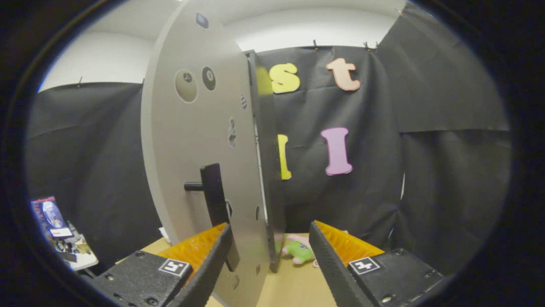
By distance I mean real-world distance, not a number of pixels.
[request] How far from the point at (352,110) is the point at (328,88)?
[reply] About 0.203 m.
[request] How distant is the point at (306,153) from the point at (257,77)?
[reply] About 0.582 m.
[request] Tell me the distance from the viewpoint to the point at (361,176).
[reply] About 0.830 m.
